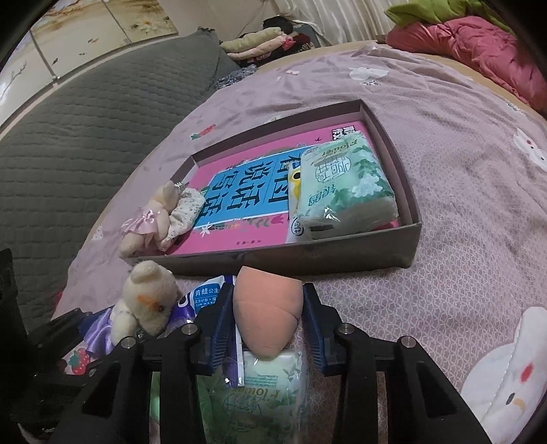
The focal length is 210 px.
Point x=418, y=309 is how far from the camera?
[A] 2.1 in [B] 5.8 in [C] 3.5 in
C
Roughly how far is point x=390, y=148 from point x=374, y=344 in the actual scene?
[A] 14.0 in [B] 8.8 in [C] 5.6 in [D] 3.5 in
C
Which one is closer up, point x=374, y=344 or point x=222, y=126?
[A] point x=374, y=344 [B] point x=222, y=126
A
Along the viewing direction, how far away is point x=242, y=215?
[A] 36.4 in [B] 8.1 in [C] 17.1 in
B
